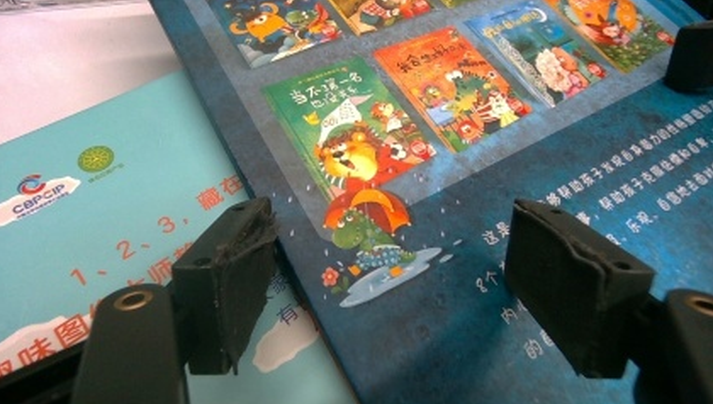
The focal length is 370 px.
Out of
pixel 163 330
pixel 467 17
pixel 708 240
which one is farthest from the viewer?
pixel 467 17

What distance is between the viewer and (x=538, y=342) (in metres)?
0.10

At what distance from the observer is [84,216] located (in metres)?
0.13

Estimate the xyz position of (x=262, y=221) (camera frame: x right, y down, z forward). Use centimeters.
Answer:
(-2.5, 0.5, 9.6)

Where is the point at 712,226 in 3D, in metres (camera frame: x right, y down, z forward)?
(0.139, 0.010, 0.144)

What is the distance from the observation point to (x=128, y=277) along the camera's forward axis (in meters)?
0.12

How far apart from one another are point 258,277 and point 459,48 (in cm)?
15.3

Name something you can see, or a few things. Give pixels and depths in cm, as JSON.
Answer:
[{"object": "blue cover", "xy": [469, 279], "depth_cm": 11.6}, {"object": "teal booklet", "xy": [104, 219], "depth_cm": 13.3}]

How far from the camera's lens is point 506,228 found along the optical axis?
13.1 centimetres

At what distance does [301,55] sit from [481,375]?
0.489 ft

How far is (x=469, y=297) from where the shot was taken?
111 millimetres

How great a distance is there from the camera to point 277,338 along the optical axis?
10.8 cm

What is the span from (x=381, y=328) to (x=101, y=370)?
6.7 centimetres

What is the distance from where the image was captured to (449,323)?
0.345ft

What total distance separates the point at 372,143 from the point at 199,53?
0.09 m

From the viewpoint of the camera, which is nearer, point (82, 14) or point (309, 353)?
point (309, 353)

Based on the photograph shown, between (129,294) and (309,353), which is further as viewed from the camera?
(309,353)

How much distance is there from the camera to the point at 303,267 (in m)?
0.11
